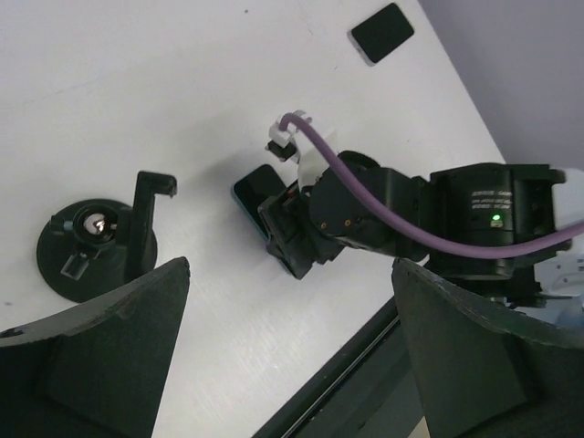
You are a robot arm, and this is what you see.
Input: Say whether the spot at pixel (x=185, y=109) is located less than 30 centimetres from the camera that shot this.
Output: no
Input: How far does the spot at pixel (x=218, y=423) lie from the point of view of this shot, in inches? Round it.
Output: It's about 16 inches away.
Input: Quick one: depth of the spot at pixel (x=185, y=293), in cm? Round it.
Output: Estimated at 15 centimetres.
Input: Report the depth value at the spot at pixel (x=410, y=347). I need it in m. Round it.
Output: 0.13 metres, roughly.
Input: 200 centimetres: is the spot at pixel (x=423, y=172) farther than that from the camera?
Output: no
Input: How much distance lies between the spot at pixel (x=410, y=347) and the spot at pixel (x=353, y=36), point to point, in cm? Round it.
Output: Close to 59 centimetres.
